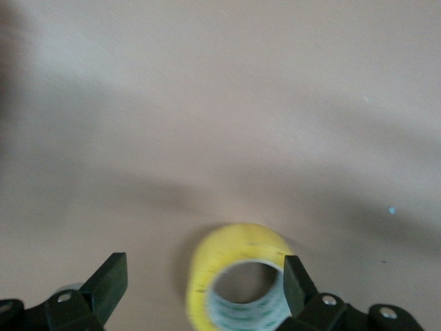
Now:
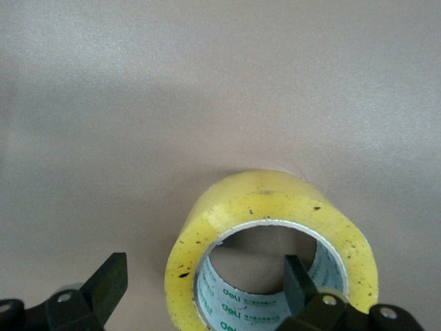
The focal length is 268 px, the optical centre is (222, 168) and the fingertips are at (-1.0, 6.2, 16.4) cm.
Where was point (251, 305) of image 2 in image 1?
[236, 310]
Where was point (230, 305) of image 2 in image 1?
[223, 310]
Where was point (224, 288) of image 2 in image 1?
[220, 300]
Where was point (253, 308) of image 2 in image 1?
[237, 312]
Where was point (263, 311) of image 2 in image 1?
[243, 314]
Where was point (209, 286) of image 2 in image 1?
[213, 298]
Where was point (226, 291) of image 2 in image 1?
[220, 301]
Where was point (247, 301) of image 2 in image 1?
[233, 307]
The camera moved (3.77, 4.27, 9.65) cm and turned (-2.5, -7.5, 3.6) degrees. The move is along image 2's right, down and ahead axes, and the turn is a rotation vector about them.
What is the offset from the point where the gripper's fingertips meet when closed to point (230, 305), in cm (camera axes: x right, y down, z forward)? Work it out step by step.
Match in image 1: (223, 310)
Lens distortion: small
With the camera's turn undone = (223, 310) rotated by (2.5, 7.5, -3.6) degrees = (266, 295)
Disparity in x = 266 - 230 = 36 px
Pixels from centre = 266 - 222 = 44 px
Depth = (focal length * move right - pixels from centre * move ahead) / disparity = (268 * 3.77 - 44 * 9.65) / 36 = (1010.36 - 424.6) / 36 = 585.76 / 36 = 16.3 cm
Right of the camera = (x - centre x) * depth / focal length = (230 - 222) * 16.3 / 268 = 0.5 cm
Down from the camera = (y - centre y) * depth / focal length = (305 - 168) * 16.3 / 268 = 8.3 cm
Offset = (right, down, depth) - fingertips = (0.5, 8.3, 16.3) - (-1.0, 6.2, 16.4) = (1.5, 2.1, -0.1) cm
Between the fingers? no
